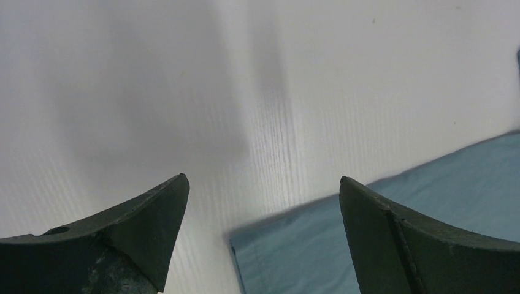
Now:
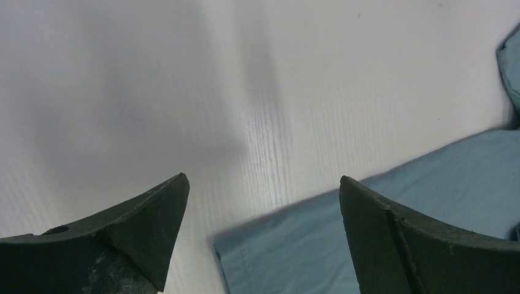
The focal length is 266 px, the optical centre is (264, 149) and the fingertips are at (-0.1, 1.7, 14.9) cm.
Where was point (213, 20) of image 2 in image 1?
[228, 27]
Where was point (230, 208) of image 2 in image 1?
[244, 206]
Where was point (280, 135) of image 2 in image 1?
[294, 137]
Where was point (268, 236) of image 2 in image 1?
[280, 233]
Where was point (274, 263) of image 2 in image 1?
[286, 259]
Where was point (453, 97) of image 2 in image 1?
[469, 101]
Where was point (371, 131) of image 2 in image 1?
[383, 135]
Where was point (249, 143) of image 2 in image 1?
[263, 144]
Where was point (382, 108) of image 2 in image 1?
[395, 112]
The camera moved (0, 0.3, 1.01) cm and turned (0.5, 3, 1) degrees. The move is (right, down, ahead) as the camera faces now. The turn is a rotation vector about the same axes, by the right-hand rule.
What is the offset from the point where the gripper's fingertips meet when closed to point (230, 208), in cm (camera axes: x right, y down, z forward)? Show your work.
In image 1: (244, 206)
Lens distortion: small
Corrected for the turn = (244, 206) rotated by (-0.5, -3, -1) degrees = (231, 209)
Disparity in x = 231 - 230 = 1 px, too small to triangulate
Depth by eye ≈ 19.9 cm
Right of the camera = (x - centre x) · depth / focal length = (230 - 264) · 19.9 / 266 = -2.5 cm
Down from the camera = (y - centre y) · depth / focal length = (208 - 149) · 19.9 / 266 = 4.4 cm
Offset = (right, down, depth) - fingertips = (-2.5, 4.4, 19.9) - (-0.1, 1.7, 14.9) = (-2.4, 2.7, 5.0) cm
Between the fingers? no
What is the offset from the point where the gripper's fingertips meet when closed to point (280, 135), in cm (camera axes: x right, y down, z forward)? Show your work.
In image 1: (294, 137)
Lens distortion: small
Corrected for the turn = (294, 137) rotated by (-0.5, -3, -1) degrees = (280, 139)
Disparity in y = 139 - 135 = 4 px, too small to triangulate
Depth by eye ≈ 20.7 cm
Right of the camera = (x - centre x) · depth / focal length = (280 - 264) · 20.7 / 266 = 1.2 cm
Down from the camera = (y - centre y) · depth / focal length = (135 - 149) · 20.7 / 266 = -1.1 cm
Offset = (right, down, depth) - fingertips = (1.2, -1.1, 20.7) - (-0.1, 1.7, 14.9) = (1.3, -2.8, 5.8) cm
Between the fingers? no
